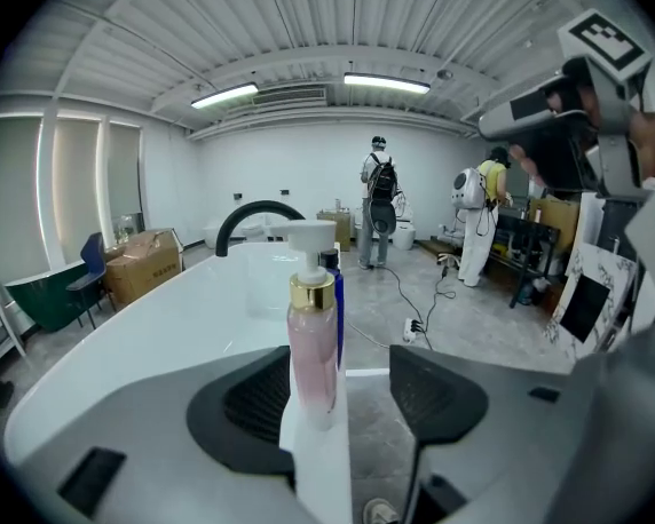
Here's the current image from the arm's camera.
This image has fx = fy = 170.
Q: Estimate the distance between the camera and the spot at pixel (409, 197). Report lengths in feet.
A: 11
Q: Estimate the distance between the camera and the spot at pixel (250, 109). Report lengths in feet.
A: 9
Q: Estimate the distance between the camera and the spot at pixel (274, 291). Report lengths in feet.
A: 4
Q: Estimate the distance between the camera and the spot at pixel (458, 155). Report lengths in feet.
A: 9
Q: Estimate the distance between the camera and the spot at pixel (241, 236). Report lengths in feet.
A: 13
Q: Estimate the distance between the camera and the spot at pixel (429, 217). Report lengths in feet.
A: 11
